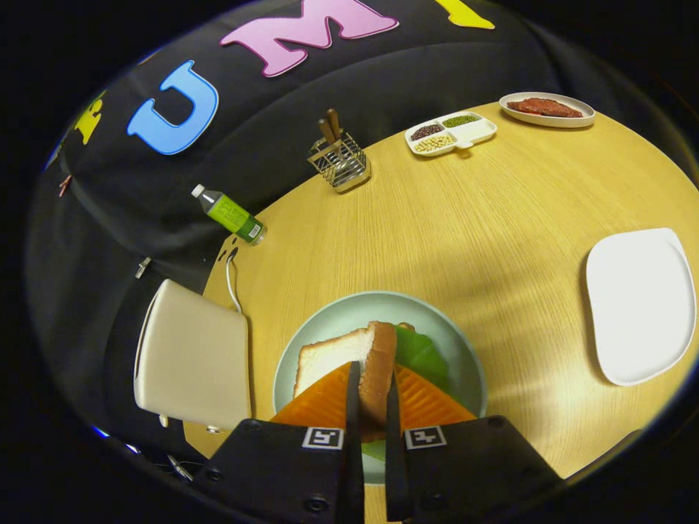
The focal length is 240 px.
Can you tell how far the spot at pixel x=438, y=187 is from the camera, in cm? A rough figure will do.
Answer: About 28 cm.
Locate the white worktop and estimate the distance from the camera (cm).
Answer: This photo doesn't show any white worktop.
Which object has the greater depth, the wooden table @ x=485, y=218 or the spot at pixel x=313, y=131?
Answer: The spot at pixel x=313, y=131 is the farther one.
Between the spot at pixel x=481, y=167 and the spot at pixel x=211, y=228, which is further from where the shot was taken?
Answer: The spot at pixel x=211, y=228, by depth.
The green bottle is how far from the camera, in cm? A rough figure will do.
Answer: It's 49 cm away.
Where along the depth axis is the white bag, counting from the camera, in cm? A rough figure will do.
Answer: I don't see the white bag anywhere in the frame.
Locate a pale green plate with one point.
Answer: x=467, y=364
What's the camera's distance to the cream toaster, in cm? A rough figure will do.
Answer: The depth is 21 cm.
